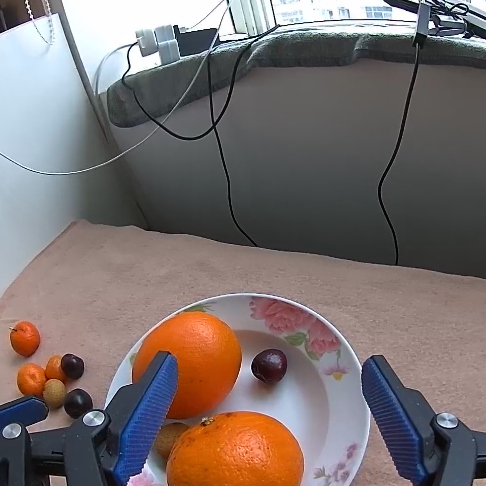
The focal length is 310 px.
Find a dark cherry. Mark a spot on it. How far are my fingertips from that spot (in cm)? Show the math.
Where the fingertips would meet: at (269, 363), depth ≈ 12.9 cm
Dark cherry: at (269, 366), depth ≈ 19.5 cm
Ahead = object depth - fingertip depth = 19.5 - 12.9 = 6.6 cm
Right of the fingertips ≈ 0.1 cm
Down from the fingertips ≈ 2.1 cm
Total distance = √(ahead² + right² + down²) = √(6.6² + 0.1² + 2.1²) = 6.9 cm
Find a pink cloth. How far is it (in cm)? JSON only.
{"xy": [464, 352], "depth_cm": 18.7}
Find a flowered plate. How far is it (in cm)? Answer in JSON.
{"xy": [330, 412], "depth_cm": 16.8}
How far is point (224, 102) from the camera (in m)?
0.341
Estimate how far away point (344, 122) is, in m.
0.303
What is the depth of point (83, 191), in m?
0.470
